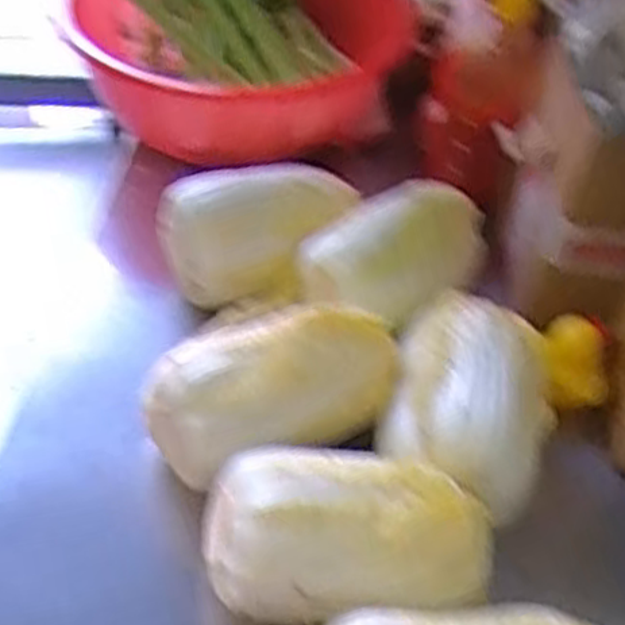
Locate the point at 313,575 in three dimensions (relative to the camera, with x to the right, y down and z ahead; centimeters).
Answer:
(0.1, 15.3, 52.3)

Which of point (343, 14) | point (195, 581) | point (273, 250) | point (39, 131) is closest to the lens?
point (195, 581)

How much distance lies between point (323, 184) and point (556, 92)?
19.7 centimetres

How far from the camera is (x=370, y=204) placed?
2.435 ft

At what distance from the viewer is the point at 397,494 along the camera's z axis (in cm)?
54.4

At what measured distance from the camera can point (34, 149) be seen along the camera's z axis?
210.9cm

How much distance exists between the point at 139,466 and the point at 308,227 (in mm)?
231

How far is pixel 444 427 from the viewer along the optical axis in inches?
23.21

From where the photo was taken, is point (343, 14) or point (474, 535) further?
point (343, 14)

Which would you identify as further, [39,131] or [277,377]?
[39,131]

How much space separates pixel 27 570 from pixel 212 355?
185 mm

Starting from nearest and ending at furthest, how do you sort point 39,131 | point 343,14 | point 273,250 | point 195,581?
1. point 195,581
2. point 273,250
3. point 343,14
4. point 39,131

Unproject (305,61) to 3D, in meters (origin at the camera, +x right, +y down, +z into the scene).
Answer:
(-0.008, -0.275, 1.019)

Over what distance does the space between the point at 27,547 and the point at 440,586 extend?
0.269 metres

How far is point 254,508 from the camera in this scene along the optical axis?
0.525 metres

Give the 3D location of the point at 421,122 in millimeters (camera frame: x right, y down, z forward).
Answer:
(102, -179, 881)

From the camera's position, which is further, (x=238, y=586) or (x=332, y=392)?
(x=332, y=392)

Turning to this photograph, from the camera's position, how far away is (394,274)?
0.711 meters

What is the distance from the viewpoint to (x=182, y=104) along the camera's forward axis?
0.841m

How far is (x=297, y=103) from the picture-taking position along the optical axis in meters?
0.820

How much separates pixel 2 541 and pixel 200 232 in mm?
286

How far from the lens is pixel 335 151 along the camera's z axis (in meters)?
0.939

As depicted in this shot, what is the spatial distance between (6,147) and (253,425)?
68.15 inches
